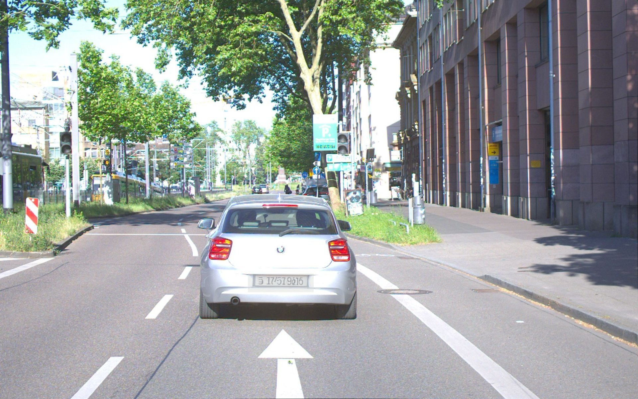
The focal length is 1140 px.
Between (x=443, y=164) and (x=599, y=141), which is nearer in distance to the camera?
(x=599, y=141)

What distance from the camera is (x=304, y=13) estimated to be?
58507 millimetres

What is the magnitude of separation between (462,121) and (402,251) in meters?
37.7

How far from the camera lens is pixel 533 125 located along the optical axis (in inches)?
1560

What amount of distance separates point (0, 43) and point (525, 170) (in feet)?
67.8

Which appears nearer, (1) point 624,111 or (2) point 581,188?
(1) point 624,111

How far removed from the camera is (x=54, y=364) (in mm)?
9665

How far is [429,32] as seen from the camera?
7871 centimetres

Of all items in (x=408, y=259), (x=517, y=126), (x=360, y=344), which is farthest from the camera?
(x=517, y=126)

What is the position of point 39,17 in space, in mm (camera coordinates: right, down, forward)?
(-7601, -4836, 31219)

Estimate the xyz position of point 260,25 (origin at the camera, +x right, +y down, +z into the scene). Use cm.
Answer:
(-256, -763, 5151)

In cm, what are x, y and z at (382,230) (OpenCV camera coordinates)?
(180, 97, 3121)

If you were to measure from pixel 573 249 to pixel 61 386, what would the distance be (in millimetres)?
17150

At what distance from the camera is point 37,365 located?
961 cm

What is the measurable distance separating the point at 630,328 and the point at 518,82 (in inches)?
1268

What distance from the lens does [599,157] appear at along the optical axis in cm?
3017

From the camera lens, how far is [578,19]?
111ft

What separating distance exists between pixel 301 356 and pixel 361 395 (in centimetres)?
182

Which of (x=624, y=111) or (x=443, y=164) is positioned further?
(x=443, y=164)

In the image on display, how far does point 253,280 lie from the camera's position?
1177 cm

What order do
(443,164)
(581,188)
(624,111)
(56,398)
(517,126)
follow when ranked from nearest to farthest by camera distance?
(56,398) < (624,111) < (581,188) < (517,126) < (443,164)

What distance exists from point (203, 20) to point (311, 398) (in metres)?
42.3

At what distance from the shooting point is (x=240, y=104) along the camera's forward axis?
236 ft
